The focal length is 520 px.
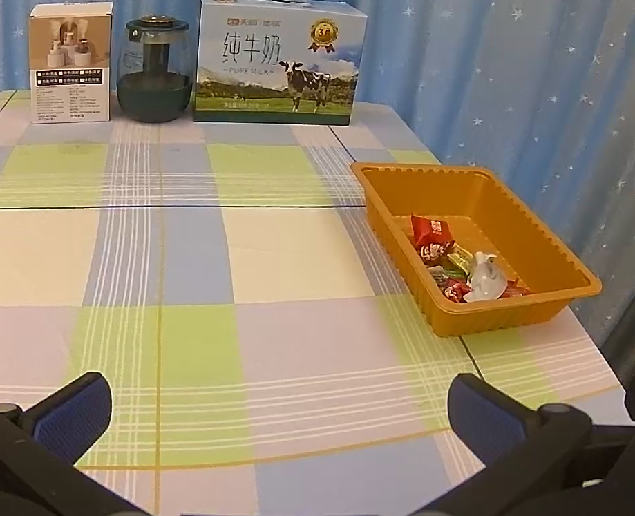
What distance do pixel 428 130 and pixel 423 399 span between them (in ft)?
2.592

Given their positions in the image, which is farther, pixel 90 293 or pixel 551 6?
pixel 551 6

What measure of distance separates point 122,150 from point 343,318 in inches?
16.51

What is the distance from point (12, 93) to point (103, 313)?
2.110 ft

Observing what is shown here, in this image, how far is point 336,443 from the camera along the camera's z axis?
1.252 feet

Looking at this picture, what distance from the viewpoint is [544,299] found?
0.465 metres

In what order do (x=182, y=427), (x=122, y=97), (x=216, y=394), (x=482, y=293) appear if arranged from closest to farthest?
1. (x=182, y=427)
2. (x=216, y=394)
3. (x=482, y=293)
4. (x=122, y=97)

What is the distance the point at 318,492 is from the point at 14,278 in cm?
35.7

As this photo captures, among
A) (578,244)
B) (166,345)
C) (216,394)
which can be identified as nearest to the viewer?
(216,394)

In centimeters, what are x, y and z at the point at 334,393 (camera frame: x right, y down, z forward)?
(1.5, 11.3, 42.3)

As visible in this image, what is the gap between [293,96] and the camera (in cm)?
83.2

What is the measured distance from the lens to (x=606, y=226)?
1183 millimetres

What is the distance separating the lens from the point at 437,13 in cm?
94.3

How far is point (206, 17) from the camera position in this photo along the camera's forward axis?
0.718 m

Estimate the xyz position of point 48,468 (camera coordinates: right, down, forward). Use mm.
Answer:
(-42, 34, 69)

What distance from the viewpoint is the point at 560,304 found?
19.91 inches

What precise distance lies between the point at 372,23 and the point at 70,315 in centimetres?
81.1

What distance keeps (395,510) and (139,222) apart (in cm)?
40.9

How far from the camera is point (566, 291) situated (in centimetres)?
47.8

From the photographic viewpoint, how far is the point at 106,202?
0.585 metres

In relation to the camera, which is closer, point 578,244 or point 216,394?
point 216,394

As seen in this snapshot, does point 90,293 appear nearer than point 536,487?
No

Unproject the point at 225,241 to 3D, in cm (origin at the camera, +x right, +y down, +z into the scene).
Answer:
(-10.2, -1.8, 56.8)
